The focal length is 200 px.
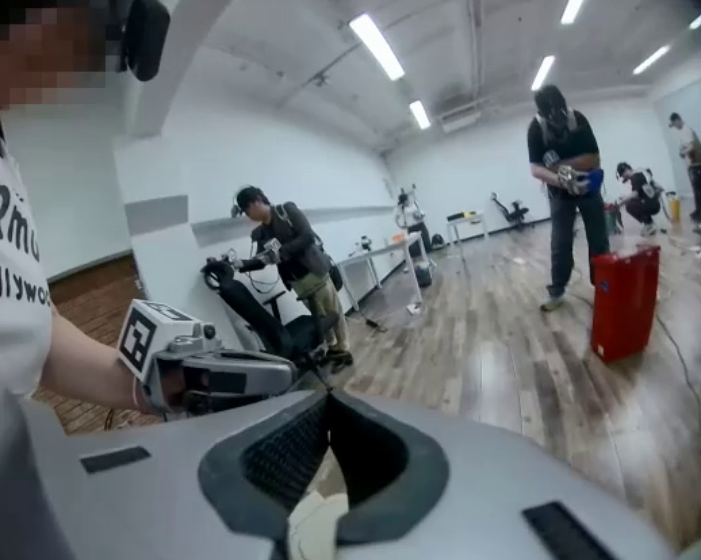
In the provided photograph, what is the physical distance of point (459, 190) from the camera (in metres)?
4.881

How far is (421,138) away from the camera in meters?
4.840

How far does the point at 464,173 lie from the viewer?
4680 mm

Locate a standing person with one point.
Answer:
(562,188)

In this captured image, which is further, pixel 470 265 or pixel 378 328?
pixel 470 265

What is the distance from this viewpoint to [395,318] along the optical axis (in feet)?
7.402

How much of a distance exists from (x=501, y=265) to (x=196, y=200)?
11.878 ft

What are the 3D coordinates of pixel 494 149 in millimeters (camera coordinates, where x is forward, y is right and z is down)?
(4127, 3634, -3248)

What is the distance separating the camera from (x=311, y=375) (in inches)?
64.45

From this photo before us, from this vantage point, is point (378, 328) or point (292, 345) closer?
point (292, 345)

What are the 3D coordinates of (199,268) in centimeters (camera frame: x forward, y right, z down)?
(117.7, -102.0, -8.7)

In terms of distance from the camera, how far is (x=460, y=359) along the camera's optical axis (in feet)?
4.097

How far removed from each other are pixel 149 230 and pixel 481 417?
213.5 centimetres

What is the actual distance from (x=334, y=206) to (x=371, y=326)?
1.800m

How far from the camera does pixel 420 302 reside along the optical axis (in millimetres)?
2398

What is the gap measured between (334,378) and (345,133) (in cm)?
442.9

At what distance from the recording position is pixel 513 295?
68.44 inches

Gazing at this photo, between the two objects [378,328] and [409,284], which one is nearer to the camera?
[378,328]
